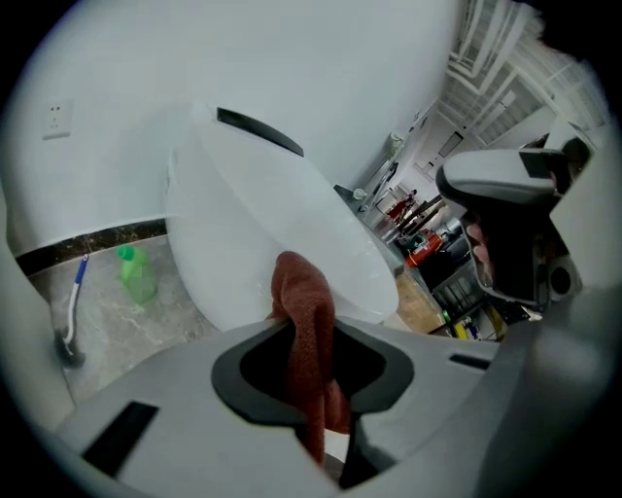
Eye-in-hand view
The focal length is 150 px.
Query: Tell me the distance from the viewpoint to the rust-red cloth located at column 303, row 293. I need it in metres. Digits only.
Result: 0.099
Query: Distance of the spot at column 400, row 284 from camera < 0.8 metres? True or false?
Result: false
